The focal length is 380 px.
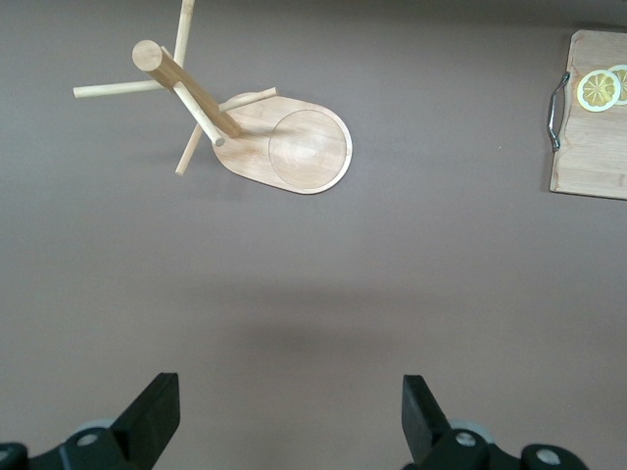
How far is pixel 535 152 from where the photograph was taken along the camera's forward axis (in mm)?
581

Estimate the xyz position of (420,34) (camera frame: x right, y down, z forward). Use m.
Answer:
(0.158, -0.310, 0.572)

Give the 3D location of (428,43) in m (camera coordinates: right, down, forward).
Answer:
(0.170, -0.297, 0.572)

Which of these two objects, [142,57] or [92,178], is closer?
[142,57]

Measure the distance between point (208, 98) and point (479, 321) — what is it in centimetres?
51.1

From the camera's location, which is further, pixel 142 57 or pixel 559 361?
pixel 559 361

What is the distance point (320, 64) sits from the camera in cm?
57.8

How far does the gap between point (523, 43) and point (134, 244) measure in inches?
26.68

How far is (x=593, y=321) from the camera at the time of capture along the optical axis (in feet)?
1.97

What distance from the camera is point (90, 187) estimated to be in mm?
600

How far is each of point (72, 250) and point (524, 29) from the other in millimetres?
784

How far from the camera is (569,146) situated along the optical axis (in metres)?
0.56

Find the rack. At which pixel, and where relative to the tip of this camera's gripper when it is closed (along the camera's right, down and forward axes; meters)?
(246, 121), offset (-0.096, -0.241, 0.412)

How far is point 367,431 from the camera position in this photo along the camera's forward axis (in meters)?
0.62

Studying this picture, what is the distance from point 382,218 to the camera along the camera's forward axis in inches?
23.39

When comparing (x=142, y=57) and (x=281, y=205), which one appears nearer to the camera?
(x=142, y=57)

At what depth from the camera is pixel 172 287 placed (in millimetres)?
609

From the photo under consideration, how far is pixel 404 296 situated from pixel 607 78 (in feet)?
1.43
